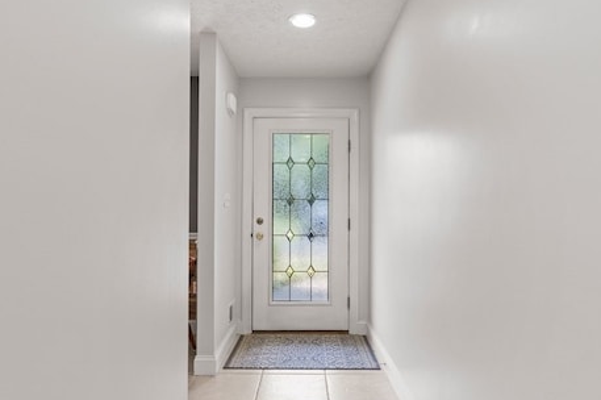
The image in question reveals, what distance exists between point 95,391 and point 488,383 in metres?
1.23

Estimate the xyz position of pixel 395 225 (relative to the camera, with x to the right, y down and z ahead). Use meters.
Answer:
(0.61, 0.17, 3.39)

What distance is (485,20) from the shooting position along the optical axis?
5.66 ft

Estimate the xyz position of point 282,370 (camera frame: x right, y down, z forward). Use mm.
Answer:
(-126, 1168, 3572)

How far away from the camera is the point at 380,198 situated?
4.06 metres

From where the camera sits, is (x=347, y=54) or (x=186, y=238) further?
(x=347, y=54)

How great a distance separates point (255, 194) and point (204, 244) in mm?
1291

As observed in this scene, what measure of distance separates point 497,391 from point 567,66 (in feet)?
3.18

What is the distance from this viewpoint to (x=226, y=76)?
414 centimetres

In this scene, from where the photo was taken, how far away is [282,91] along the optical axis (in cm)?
476

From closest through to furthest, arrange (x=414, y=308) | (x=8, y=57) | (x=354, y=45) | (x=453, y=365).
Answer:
(x=8, y=57), (x=453, y=365), (x=414, y=308), (x=354, y=45)

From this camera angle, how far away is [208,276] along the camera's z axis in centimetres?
355

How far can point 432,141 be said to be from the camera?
2.43 meters

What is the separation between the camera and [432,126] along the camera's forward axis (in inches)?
96.1

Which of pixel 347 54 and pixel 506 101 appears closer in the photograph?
pixel 506 101

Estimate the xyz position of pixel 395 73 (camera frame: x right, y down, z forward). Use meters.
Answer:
(0.62, -0.83, 3.44)

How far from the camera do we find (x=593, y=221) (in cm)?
107

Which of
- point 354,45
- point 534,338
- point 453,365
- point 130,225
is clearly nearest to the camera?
point 130,225

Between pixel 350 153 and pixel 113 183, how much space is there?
3.85 metres

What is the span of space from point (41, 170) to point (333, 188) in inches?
160

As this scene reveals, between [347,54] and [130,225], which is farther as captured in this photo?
[347,54]

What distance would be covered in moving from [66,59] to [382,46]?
11.0 feet

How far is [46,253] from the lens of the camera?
778mm
